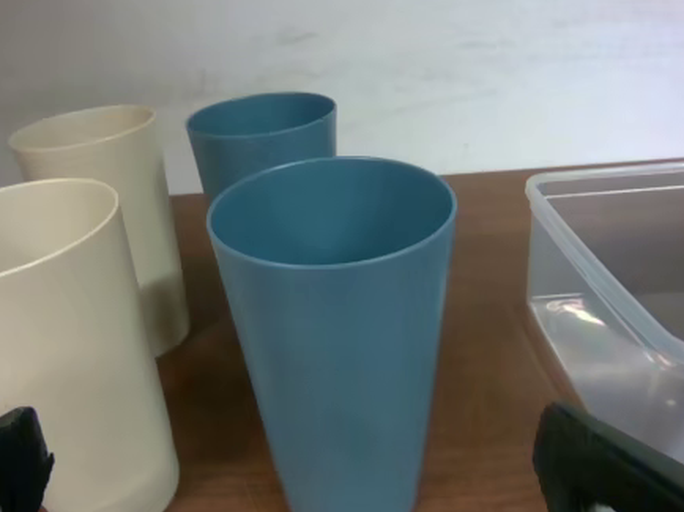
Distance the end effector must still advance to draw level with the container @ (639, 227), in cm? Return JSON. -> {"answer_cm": 25.5}
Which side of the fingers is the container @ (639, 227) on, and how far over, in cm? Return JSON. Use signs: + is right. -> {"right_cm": 23.9}
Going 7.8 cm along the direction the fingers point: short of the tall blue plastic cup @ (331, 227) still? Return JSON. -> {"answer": true}
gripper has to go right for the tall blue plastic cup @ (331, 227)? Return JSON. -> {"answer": true}
